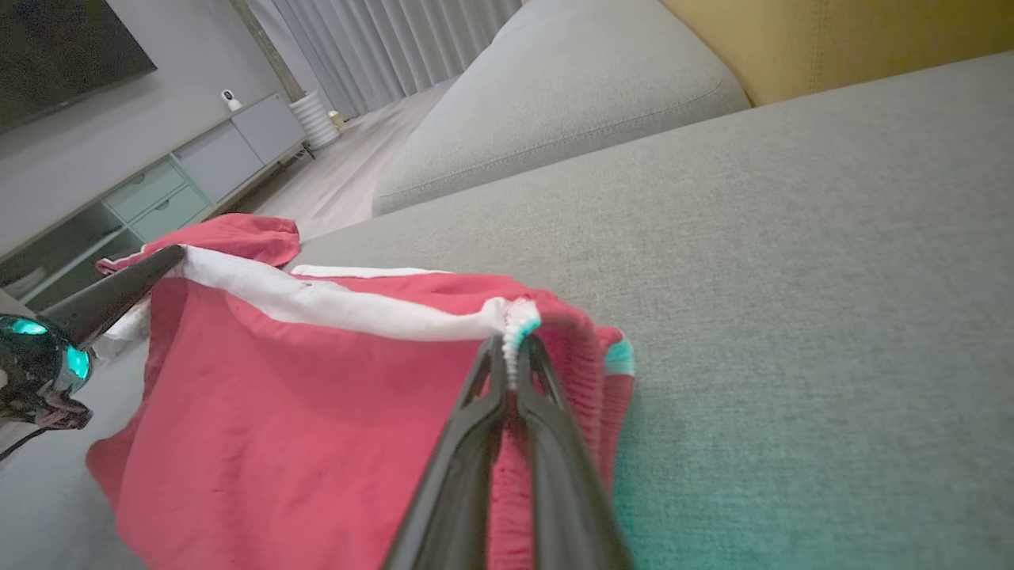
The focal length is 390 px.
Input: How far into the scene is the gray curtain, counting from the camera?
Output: 133.2 inches
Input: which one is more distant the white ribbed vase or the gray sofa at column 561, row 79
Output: the white ribbed vase
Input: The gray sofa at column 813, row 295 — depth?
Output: 5.7 inches
